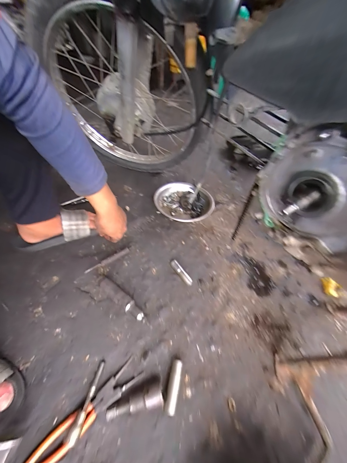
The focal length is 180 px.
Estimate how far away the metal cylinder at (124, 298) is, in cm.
44.0
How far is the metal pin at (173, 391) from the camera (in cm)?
34.6
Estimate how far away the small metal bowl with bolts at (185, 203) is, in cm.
65.4
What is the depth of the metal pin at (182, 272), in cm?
49.1
